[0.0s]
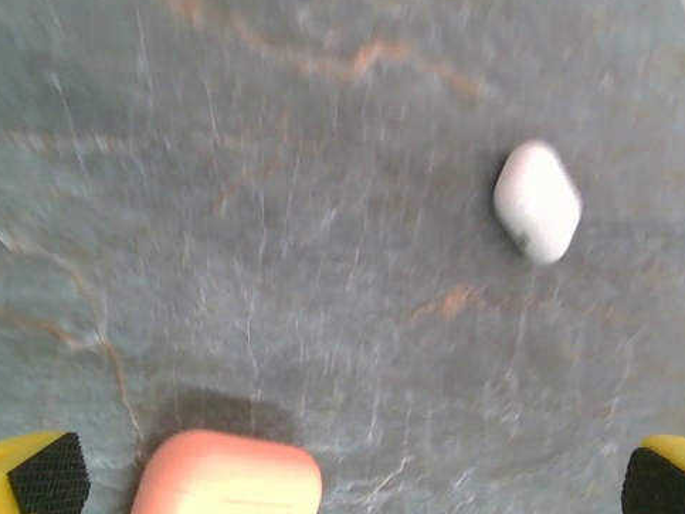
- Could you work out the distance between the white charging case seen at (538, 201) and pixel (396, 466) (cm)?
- About 13.9 centimetres.
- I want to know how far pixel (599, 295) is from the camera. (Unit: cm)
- About 35.8 centimetres.
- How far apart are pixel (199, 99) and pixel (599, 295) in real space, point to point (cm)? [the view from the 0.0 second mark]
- About 29.1 centimetres.
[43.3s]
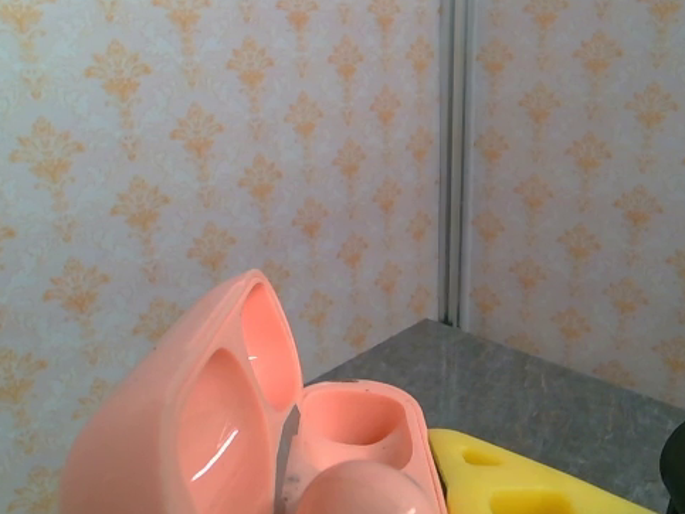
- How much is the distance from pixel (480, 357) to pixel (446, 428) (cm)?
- About 17.1 centimetres.
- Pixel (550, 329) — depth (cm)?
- About 82.8 centimetres.
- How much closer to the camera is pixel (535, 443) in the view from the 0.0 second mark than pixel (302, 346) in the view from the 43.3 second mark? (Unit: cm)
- 42.5 centimetres.
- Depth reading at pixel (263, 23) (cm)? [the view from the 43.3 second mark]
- About 58.9 centimetres.
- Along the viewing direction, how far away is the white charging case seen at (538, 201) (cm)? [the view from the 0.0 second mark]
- About 26.6 centimetres.
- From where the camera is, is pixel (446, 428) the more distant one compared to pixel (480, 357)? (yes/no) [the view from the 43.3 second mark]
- No.
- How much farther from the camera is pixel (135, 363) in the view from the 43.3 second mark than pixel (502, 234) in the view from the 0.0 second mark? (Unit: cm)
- 28.7 centimetres.
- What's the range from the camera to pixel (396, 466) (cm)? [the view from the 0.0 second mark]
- About 23.3 centimetres.
